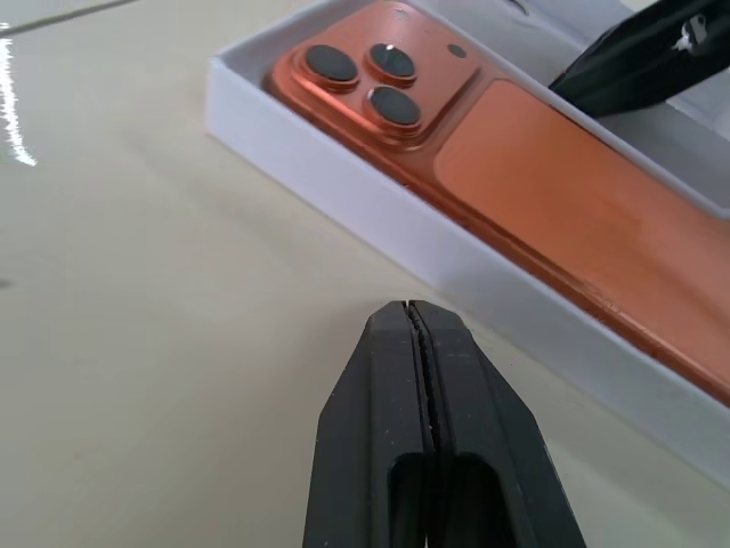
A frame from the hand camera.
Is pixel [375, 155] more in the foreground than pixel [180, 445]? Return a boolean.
False
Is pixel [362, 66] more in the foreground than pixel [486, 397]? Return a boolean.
False
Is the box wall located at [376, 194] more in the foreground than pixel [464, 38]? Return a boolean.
True
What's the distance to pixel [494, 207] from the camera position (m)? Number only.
0.107
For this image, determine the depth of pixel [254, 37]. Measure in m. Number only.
0.110
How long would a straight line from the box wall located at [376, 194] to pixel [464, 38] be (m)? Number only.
0.085
